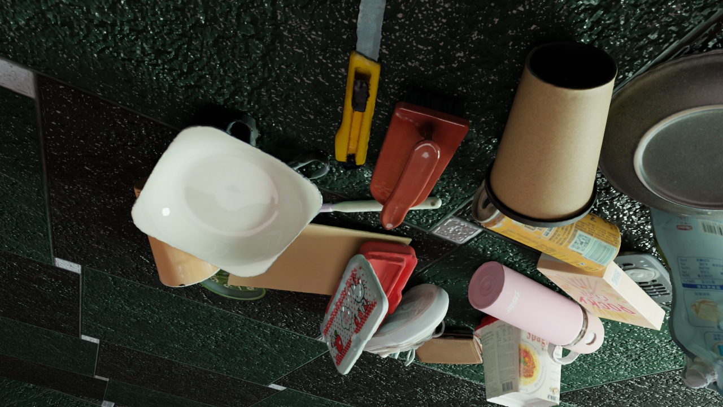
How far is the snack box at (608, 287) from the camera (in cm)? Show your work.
Edge pixels: (541, 254), (660, 329)
True size parallel to the image plane ≈ 17.0 cm
Size in pixels = sqrt((660 - 541)^2 + (329 - 254)^2) = 141 px
Focal length ≈ 520 px
Distance from the camera = focal length * true size / size in pixels = 520 * 17.0 / 141 = 62.7 cm
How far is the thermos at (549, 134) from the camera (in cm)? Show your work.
Edge pixels: (586, 44), (523, 222)
True size parallel to the image plane ≈ 15.1 cm
Size in pixels = sqrt((586 - 523)^2 + (222 - 44)^2) = 189 px
Distance from the camera = focal length * true size / size in pixels = 520 * 15.1 / 189 = 41.5 cm
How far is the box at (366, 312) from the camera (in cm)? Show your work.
Edge pixels: (399, 243), (338, 371)
True size parallel to the image plane ≈ 18.4 cm
Size in pixels = sqrt((399 - 338)^2 + (371 - 243)^2) = 142 px
Distance from the camera = focal length * true size / size in pixels = 520 * 18.4 / 142 = 67.4 cm
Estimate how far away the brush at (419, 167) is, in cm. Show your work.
Edge pixels: (459, 98), (381, 225)
True size parallel to the image plane ≈ 13.7 cm
Size in pixels = sqrt((459 - 381)^2 + (225 - 98)^2) = 149 px
Distance from the camera = focal length * true size / size in pixels = 520 * 13.7 / 149 = 47.8 cm
